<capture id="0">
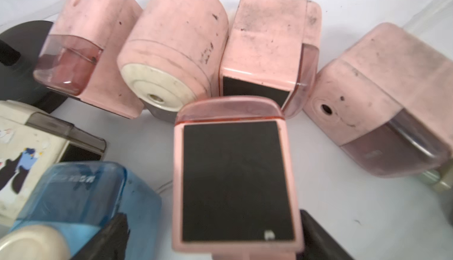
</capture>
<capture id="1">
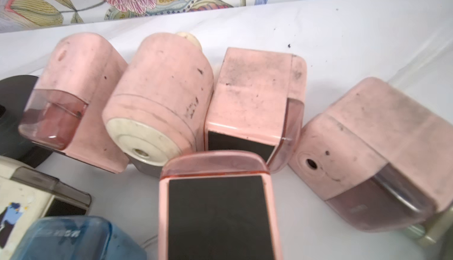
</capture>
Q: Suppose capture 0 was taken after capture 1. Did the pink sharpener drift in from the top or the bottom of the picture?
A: the bottom
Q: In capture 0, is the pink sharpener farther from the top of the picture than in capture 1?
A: no
